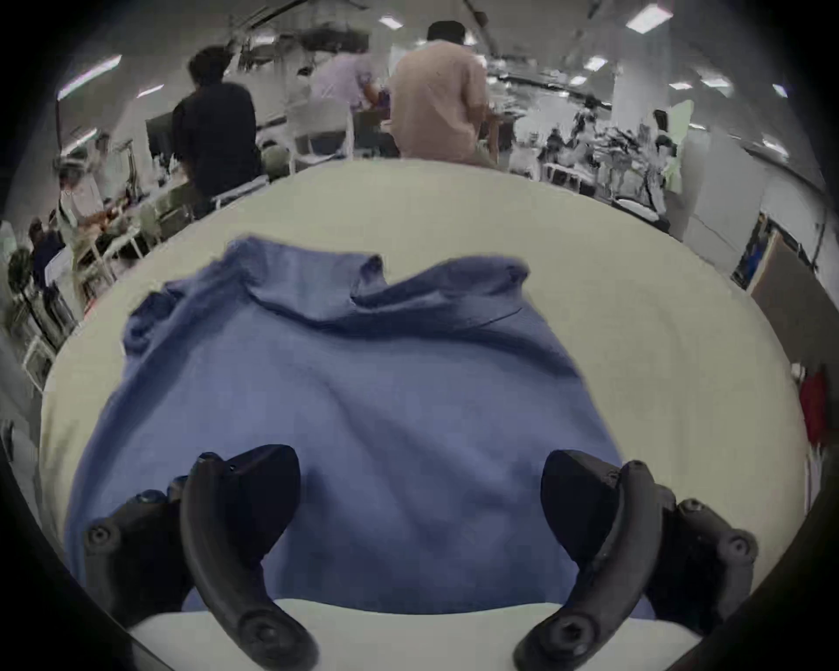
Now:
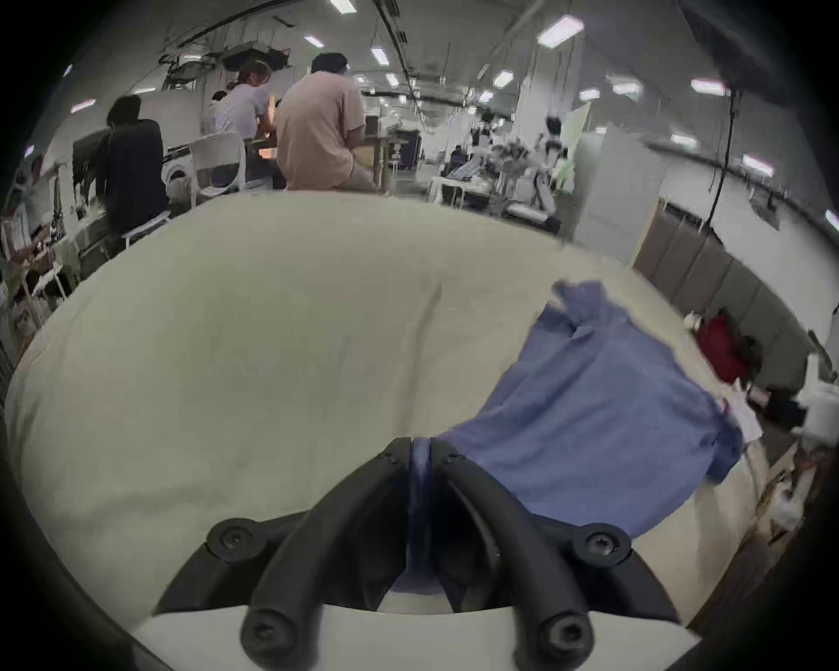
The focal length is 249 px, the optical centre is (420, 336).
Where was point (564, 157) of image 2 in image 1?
[673, 155]
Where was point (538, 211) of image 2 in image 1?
[650, 209]
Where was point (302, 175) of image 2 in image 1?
[419, 147]
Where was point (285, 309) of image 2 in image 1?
[568, 345]
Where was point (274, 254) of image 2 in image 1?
[478, 238]
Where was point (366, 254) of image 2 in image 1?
[594, 261]
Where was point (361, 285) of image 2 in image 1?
[626, 313]
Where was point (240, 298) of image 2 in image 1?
hidden
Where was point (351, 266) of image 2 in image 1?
[594, 278]
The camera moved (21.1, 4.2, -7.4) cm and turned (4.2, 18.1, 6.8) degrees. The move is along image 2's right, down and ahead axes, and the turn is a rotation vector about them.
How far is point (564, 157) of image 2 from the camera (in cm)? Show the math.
Match in image 1: (673, 155)
Lens distortion: too large to triangulate
Depth ≈ 202.1 cm
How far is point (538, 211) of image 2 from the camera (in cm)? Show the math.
Match in image 1: (650, 209)
Lens distortion: too large to triangulate
Depth ≈ 247.5 cm
